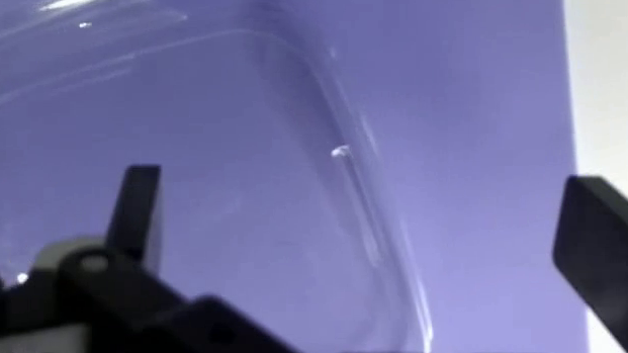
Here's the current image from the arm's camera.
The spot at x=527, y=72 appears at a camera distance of 0.234 m.
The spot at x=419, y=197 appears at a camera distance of 0.249 m.
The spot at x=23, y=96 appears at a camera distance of 0.267 m.
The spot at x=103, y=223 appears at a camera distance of 0.272 m.
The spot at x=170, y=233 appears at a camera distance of 0.268 m.
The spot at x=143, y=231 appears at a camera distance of 0.127 m.
